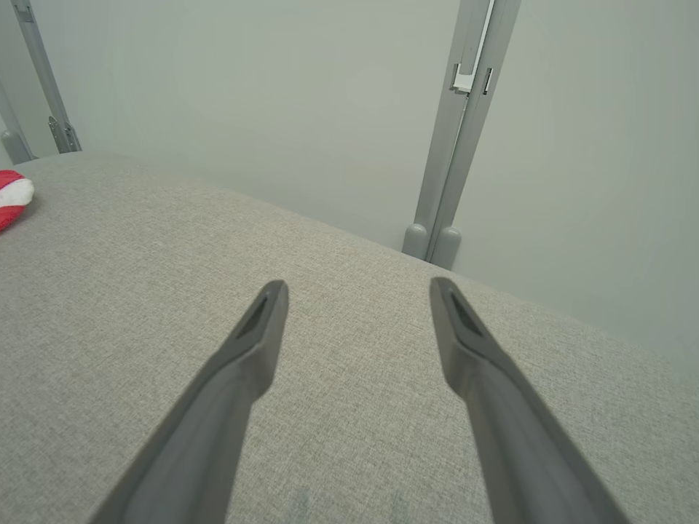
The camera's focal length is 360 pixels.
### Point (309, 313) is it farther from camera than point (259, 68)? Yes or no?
no

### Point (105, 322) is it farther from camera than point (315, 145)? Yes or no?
no

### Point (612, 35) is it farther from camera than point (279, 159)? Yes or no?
no

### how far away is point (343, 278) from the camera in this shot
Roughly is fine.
13 inches

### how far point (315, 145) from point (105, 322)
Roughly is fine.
19 inches

